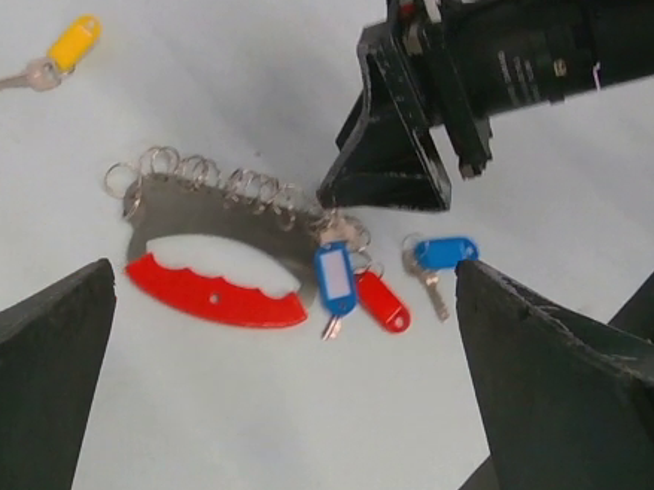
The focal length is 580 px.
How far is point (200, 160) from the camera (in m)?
0.41
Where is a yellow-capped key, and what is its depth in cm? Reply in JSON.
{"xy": [78, 40], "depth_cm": 41.3}
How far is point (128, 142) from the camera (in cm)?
40.1
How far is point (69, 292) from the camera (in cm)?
12.0
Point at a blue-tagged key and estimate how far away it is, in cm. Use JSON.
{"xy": [438, 253], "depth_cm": 39.9}
